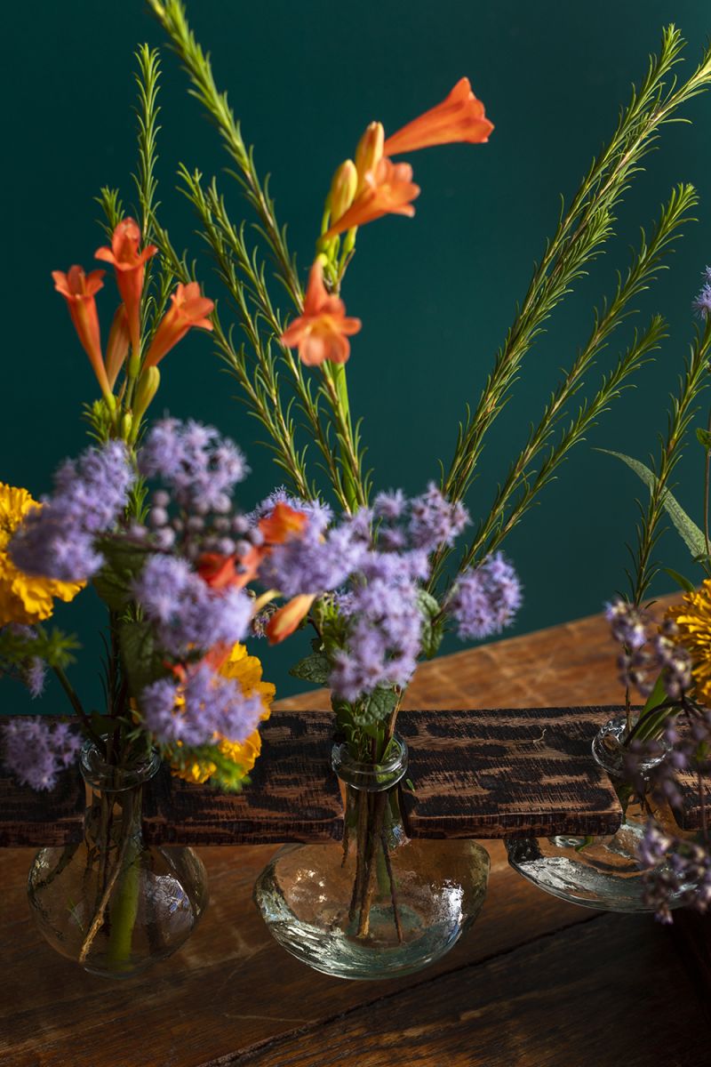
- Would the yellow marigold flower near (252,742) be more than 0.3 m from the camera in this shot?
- yes
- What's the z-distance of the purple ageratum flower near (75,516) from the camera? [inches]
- Estimated at 19.8 in.
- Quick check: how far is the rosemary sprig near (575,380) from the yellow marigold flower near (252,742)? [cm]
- Approximately 17.8 cm.
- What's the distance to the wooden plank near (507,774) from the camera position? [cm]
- Maybe 65.5 cm.
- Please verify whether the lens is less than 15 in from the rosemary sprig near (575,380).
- no
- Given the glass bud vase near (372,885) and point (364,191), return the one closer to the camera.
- Point (364,191) is the nearer one.
